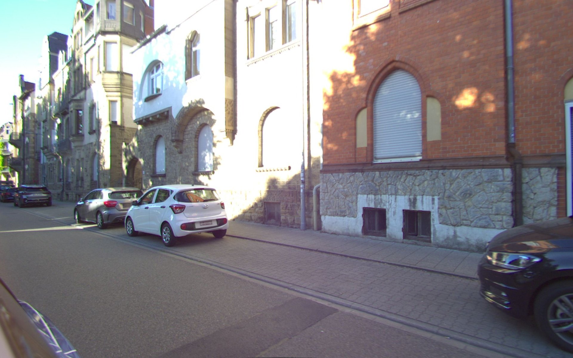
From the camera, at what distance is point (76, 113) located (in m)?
24.5

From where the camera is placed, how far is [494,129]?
19.0ft

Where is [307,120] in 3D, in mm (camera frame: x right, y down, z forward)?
(795, -1727, 9137)

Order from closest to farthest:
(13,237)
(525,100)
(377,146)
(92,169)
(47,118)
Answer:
(525,100) < (377,146) < (13,237) < (92,169) < (47,118)

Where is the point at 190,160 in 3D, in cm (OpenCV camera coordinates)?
(-419, -79, 1359)

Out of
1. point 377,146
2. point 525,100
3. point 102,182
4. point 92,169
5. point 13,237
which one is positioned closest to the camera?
point 525,100

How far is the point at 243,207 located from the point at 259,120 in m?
3.15

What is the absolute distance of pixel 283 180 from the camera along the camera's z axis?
9.79 m

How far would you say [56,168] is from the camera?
30.5 m

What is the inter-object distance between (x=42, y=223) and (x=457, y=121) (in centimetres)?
1668

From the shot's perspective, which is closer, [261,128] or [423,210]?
[423,210]

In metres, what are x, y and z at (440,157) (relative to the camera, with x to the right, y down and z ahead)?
(3.42, -0.43, 6.41)

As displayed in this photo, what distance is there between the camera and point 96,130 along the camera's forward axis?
22246 mm

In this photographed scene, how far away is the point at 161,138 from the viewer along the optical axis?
52.1 feet

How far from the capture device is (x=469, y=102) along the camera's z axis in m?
6.05

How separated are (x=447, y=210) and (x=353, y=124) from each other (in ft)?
9.85

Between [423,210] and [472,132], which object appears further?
[423,210]

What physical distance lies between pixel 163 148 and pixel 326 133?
1052 cm

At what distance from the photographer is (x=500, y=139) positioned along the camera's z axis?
574cm

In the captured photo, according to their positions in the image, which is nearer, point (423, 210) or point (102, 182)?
point (423, 210)

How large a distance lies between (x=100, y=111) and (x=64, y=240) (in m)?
16.0

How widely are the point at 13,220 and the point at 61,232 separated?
7.33 metres

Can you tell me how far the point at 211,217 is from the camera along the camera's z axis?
770 cm
